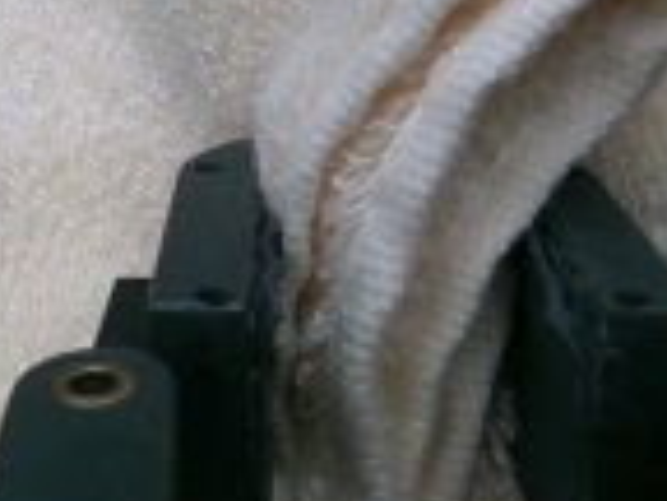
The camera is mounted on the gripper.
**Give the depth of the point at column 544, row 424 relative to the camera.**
about 0.083 meters

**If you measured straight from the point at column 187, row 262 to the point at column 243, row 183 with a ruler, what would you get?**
about 0.012 meters

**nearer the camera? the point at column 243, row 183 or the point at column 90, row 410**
the point at column 90, row 410

